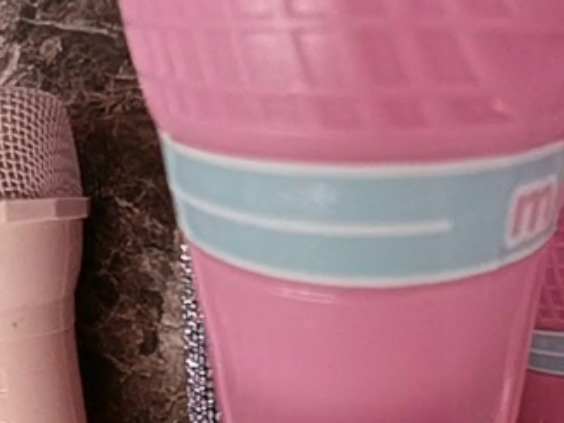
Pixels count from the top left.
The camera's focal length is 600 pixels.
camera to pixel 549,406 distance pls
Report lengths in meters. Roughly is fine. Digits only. 0.10
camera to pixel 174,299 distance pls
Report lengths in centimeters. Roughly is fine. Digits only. 16
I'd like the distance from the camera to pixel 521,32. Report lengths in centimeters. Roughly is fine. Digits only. 4
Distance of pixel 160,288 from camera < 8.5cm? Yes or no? No
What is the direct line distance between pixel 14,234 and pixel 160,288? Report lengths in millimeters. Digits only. 46
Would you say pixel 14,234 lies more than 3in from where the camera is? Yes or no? Yes
